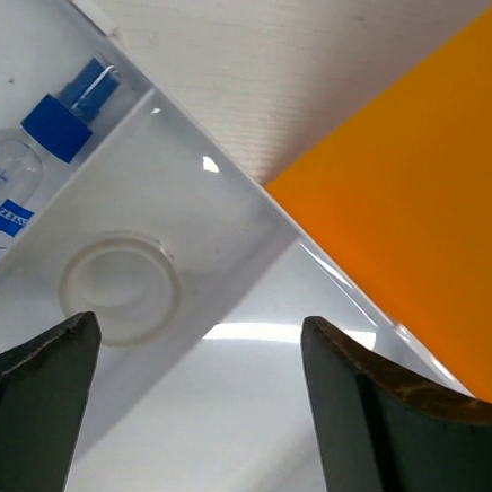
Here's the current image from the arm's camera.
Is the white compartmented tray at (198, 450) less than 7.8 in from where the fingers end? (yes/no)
Yes

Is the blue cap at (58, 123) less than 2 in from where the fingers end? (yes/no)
No

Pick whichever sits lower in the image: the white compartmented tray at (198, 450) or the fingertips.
The white compartmented tray at (198, 450)

